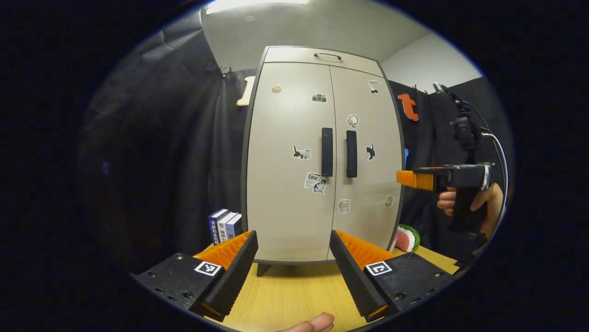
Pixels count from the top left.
- Which has more distance from the camera: the beige double-door shoe cabinet at (322,152) or the watermelon slice at (407,237)? Reply in plain English.
- Of the watermelon slice at (407,237) and the beige double-door shoe cabinet at (322,152), the camera is farther from the watermelon slice.
- From the viewpoint of this shot, is point (251,75) under 200 cm away?
- Yes
- Point (258,135) is how far from the camera? Use cm. Reply in plain English.
- The z-distance from the camera to point (258,135) is 38.1 cm.
- In this image, which is closer: point (239,265) or point (309,114)? Reply in plain English.
- Comparing point (239,265) with point (309,114), the nearer to the camera is point (239,265).
- What distance is point (216,172) from the camera at? Use cm. Reply in plain English.
- Measured from the camera, point (216,172) is 79.5 cm away.
- Estimate the distance between the camera and point (409,109). Use cm. Reply in plain English.
- Point (409,109) lies at roughly 73.9 cm from the camera.
- Distance of point (355,164) from the lens? Use cm. Reply in plain English.
- Point (355,164) appears at a camera distance of 35.4 cm.
